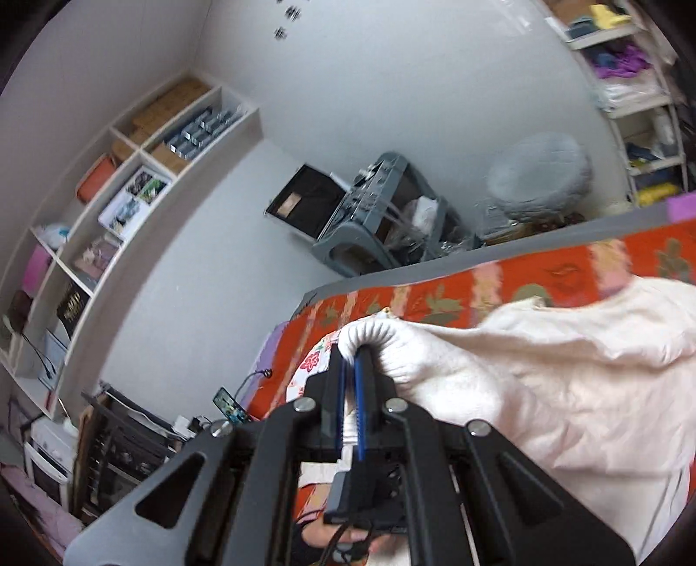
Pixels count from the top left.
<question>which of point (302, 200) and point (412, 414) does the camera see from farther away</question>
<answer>point (302, 200)</answer>
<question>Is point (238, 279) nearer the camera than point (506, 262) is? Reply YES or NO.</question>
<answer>NO</answer>
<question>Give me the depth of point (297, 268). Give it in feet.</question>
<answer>4.5</answer>
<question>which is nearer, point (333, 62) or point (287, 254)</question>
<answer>point (333, 62)</answer>
